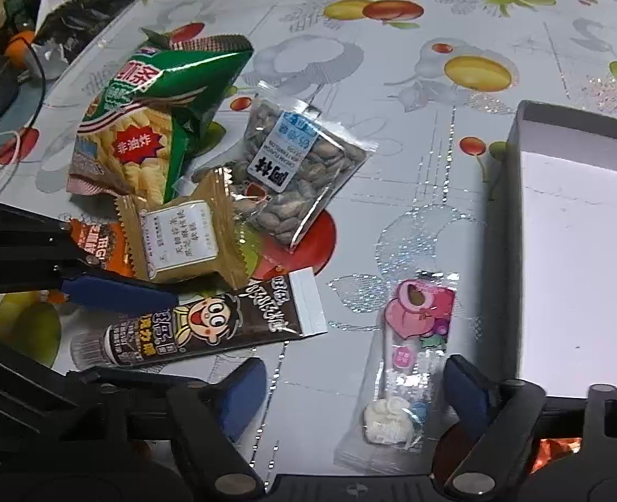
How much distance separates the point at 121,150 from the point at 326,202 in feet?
0.393

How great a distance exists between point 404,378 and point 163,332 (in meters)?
0.112

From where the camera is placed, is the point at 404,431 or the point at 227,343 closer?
the point at 404,431

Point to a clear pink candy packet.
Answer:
(410, 346)

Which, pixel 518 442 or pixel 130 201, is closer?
pixel 518 442

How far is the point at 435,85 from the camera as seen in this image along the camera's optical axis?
0.270 meters

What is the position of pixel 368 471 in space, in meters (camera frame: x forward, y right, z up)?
(0.146, 0.023, -0.090)

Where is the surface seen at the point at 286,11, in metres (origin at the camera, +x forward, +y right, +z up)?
(0.380, -0.031, 0.256)

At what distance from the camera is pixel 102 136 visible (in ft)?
0.681

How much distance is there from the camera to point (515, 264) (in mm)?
156

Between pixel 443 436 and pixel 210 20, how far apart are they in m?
0.461

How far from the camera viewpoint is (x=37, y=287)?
15.2 centimetres

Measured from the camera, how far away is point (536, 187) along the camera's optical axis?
201 mm

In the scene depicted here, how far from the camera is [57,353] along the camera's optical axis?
20.3 centimetres

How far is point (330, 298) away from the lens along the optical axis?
7.59 inches

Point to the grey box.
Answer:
(513, 222)

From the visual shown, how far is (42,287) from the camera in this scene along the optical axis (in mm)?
154

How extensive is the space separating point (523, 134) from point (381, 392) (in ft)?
0.552

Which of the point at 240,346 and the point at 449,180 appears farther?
the point at 449,180
